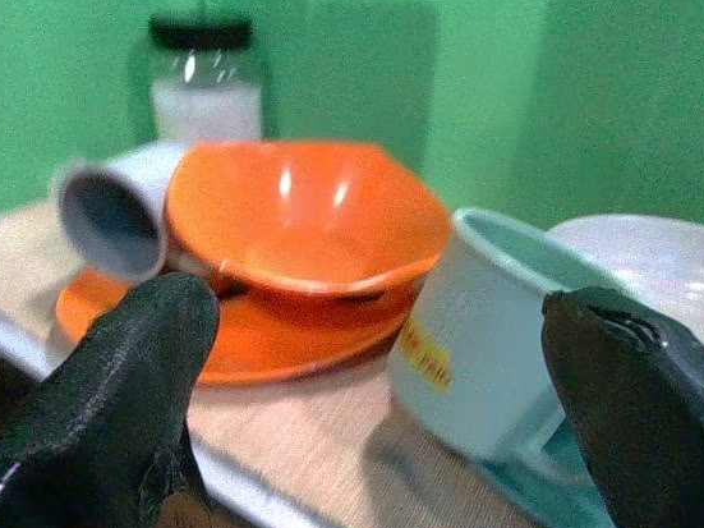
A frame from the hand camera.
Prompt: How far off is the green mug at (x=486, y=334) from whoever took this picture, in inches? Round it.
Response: 7 in.

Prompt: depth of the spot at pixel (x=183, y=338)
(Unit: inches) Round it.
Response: 3 in.

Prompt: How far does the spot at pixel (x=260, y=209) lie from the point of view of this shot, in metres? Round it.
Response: 0.38 m.

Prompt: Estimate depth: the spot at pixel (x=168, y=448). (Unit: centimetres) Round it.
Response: 8 cm.

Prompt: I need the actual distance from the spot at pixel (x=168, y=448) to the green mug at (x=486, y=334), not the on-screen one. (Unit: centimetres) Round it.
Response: 13 cm.

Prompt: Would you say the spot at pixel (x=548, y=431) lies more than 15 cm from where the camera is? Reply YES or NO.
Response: YES.

